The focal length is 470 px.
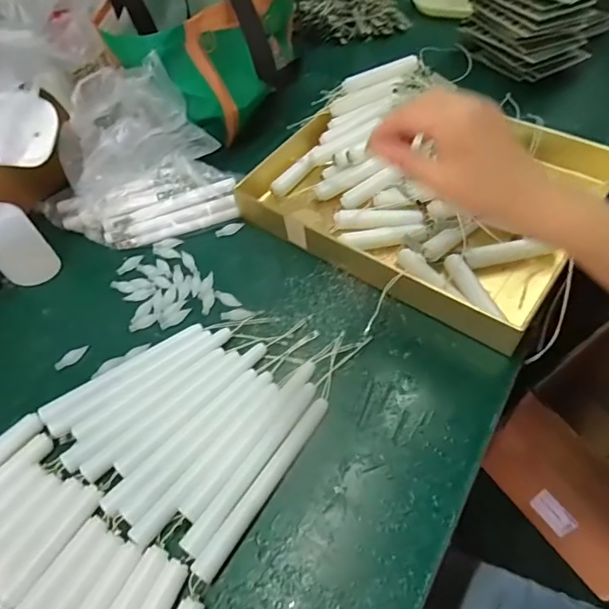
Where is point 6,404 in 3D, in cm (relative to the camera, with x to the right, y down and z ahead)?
(-26.6, 9.0, 41.8)

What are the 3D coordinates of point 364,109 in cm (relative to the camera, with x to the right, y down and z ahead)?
(6.8, -22.1, 53.0)

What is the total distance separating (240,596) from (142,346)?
225 millimetres

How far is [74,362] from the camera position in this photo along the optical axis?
43.5cm

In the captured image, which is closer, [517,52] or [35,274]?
[35,274]

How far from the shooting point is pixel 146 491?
13.81 inches

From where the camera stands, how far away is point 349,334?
42.1 centimetres

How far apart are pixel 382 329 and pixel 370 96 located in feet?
0.915

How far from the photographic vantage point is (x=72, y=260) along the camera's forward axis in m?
0.507

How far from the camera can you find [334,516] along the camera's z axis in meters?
0.338

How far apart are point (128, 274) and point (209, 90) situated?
21.6cm

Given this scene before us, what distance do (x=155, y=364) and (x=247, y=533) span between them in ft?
0.543

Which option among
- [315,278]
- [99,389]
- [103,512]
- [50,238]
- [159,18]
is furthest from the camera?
[159,18]

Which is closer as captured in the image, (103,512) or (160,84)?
(103,512)

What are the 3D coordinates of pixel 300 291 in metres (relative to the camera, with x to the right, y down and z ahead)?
(-0.004, -0.013, 0.458)

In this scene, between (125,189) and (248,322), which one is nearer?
(248,322)

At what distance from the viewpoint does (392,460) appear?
0.357 metres

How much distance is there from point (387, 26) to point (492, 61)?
0.175 meters

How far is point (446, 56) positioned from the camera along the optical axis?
60.2 cm

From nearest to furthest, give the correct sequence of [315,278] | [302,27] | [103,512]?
[103,512], [315,278], [302,27]

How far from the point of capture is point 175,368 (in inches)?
16.26

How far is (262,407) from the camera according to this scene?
0.385m

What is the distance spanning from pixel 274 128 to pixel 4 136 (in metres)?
0.312
